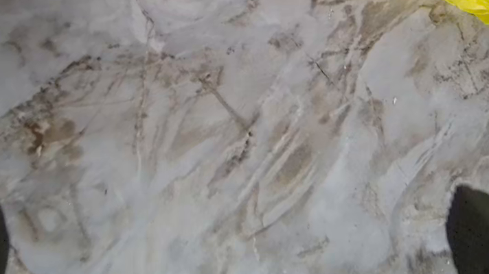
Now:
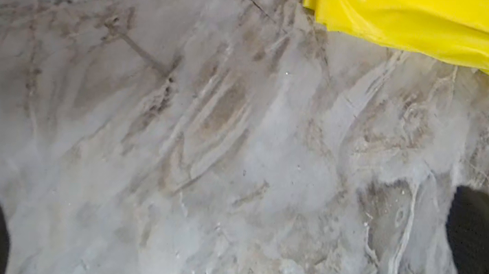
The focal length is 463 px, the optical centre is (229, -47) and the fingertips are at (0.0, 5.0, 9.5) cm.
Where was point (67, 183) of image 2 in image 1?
[162, 218]
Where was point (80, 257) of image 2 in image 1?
out of view
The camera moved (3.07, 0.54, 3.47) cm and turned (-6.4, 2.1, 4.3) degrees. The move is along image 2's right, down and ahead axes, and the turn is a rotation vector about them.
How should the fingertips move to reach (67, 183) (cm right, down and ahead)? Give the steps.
Same point in image 1: (162, 218)
Lens distortion: small
With the camera's turn undone = (162, 218) rotated by (6.4, -2.1, -4.3) degrees = (166, 159)
Shift in x = 166 − 67 = 99 px
Pixels from centre = 166 − 229 = -63 px
Depth = (focal length × move right − pixels from centre × move ahead) / shift = (463 × 3.07 − (-63) × 3.47) / 99 = (1421.41 − (-218.61)) / 99 = 1640.02 / 99 = 16.6 cm
Right of the camera ≈ -5.8 cm
Down from the camera ≈ 7.7 cm
From the fingertips = (right, down, depth) − fingertips = (-5.8, 7.7, 16.6) − (0.0, 5.0, 9.5) = (-5.8, 2.7, 7.1) cm
Would the fingertips close on that exact spot? no
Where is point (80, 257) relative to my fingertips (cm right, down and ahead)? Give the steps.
Same point in image 1: out of view, so can't triangulate
Depth ≈ 16.7 cm
Right of the camera ≈ -5.4 cm
Down from the camera ≈ 10.3 cm
From the fingertips = (right, down, depth) − fingertips = (-5.4, 10.3, 16.7) − (0.0, 5.0, 9.5) = (-5.4, 5.3, 7.2) cm
Would the fingertips close on that exact spot? no
